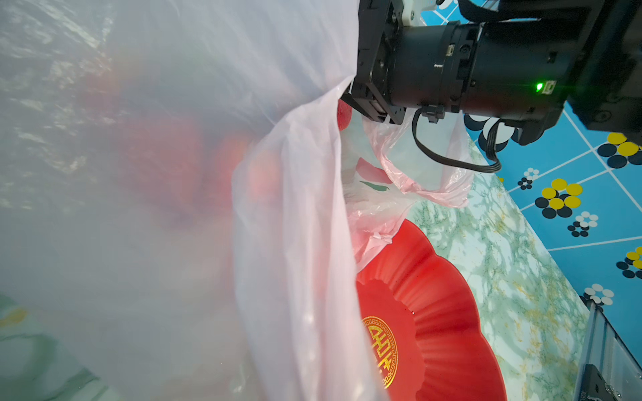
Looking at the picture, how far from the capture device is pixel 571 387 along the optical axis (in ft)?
1.196

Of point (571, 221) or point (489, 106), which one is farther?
point (571, 221)

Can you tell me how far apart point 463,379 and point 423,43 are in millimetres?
310

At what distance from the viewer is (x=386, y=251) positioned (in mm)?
277

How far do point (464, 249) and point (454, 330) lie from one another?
0.169 metres

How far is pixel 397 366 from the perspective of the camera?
241 millimetres

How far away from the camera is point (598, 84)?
122mm

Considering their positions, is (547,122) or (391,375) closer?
(547,122)

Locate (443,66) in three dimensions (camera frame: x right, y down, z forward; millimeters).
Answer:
(72, -74, 151)

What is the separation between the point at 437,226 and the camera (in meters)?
0.391

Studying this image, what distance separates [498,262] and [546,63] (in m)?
0.410

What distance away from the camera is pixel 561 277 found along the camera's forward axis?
20.94 inches

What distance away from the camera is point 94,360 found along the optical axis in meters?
0.144

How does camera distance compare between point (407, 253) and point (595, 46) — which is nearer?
point (595, 46)

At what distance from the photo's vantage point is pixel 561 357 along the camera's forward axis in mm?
387

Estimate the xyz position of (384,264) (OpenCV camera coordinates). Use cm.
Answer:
(6.1, 9.1, 28.0)

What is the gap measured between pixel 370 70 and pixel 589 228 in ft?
2.399
